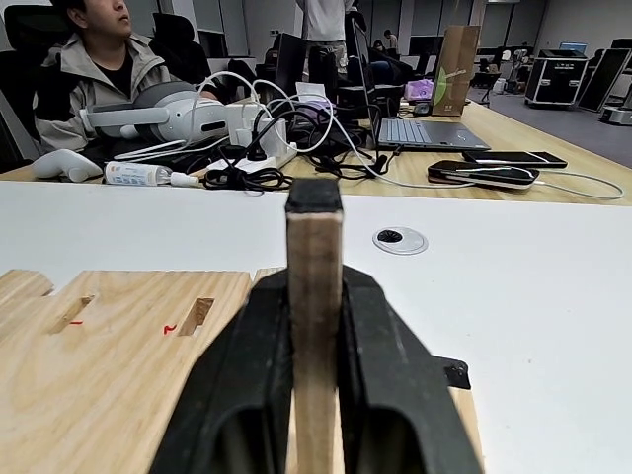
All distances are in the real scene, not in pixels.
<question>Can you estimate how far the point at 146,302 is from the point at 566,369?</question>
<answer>0.270 m</answer>
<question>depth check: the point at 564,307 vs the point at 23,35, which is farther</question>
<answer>the point at 23,35</answer>
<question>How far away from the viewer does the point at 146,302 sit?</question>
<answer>0.201 m</answer>
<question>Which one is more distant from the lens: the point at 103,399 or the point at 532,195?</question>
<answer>the point at 532,195</answer>
